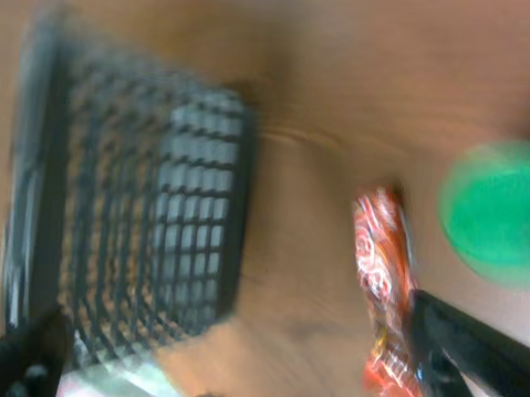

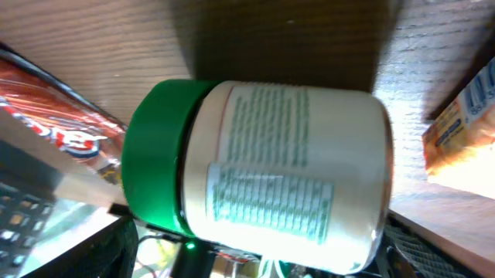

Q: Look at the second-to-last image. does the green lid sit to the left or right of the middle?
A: right
